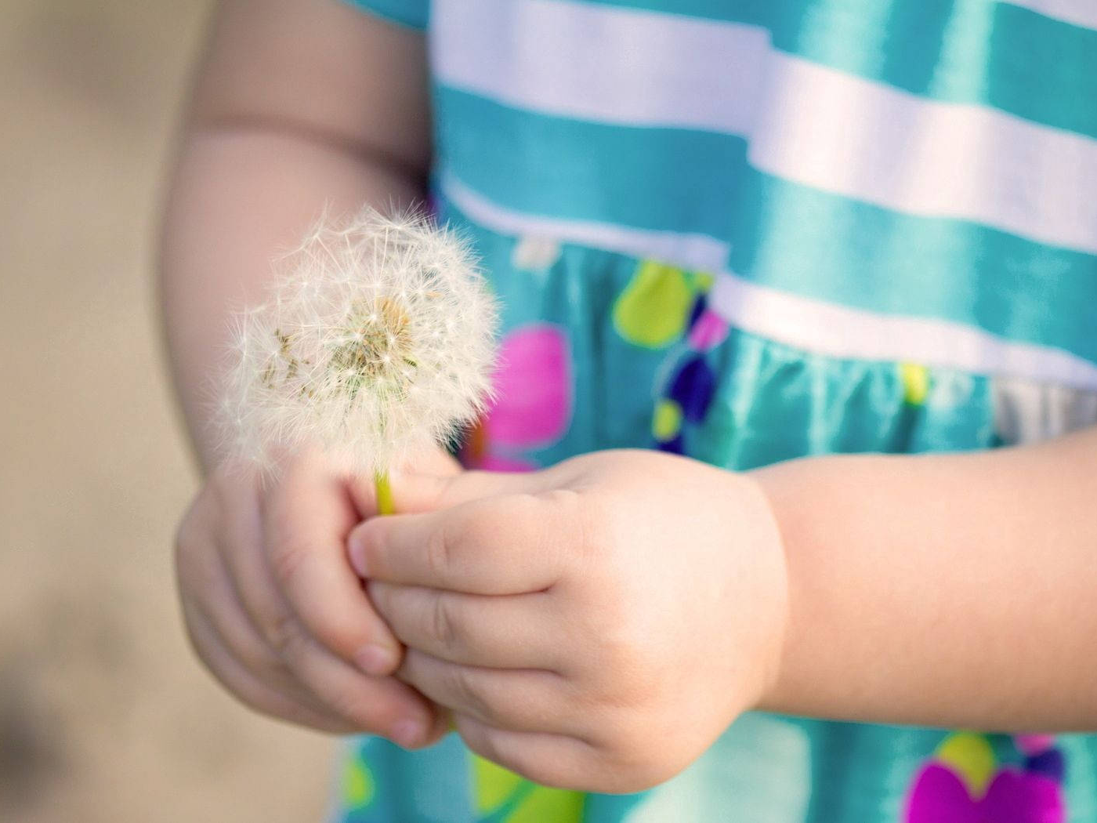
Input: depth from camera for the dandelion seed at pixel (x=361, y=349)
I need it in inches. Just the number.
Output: 10.4
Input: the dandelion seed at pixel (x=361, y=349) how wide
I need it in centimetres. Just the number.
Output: 4.7
